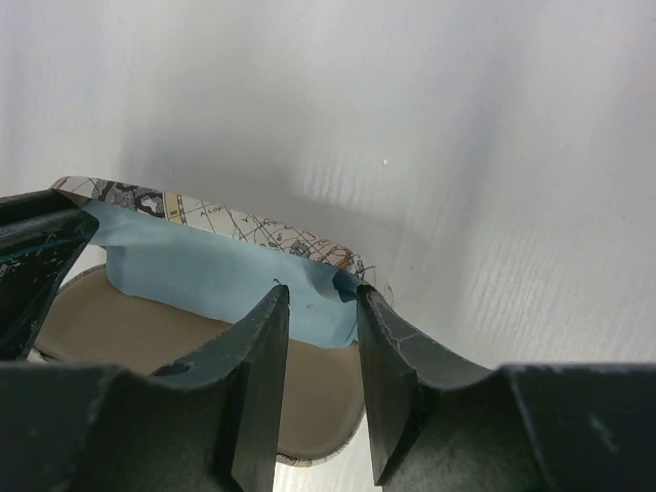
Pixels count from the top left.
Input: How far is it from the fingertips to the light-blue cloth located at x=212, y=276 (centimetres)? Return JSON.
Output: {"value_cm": 6.0}
